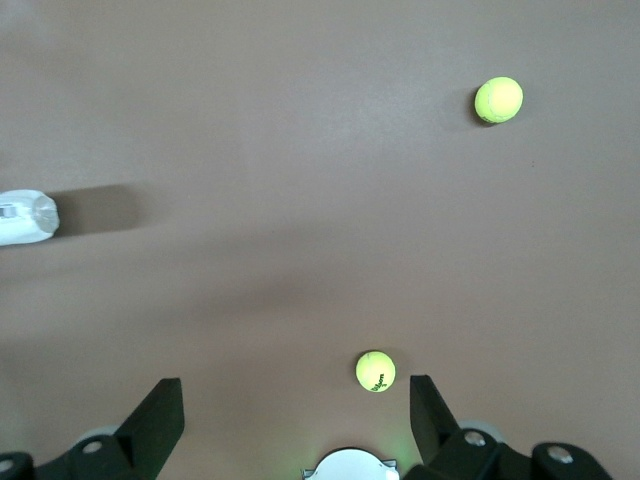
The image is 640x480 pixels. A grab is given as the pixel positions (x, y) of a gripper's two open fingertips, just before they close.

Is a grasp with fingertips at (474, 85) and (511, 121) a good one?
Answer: Yes

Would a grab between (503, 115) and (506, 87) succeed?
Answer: No

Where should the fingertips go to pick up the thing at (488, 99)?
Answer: [[488, 73], [501, 129]]

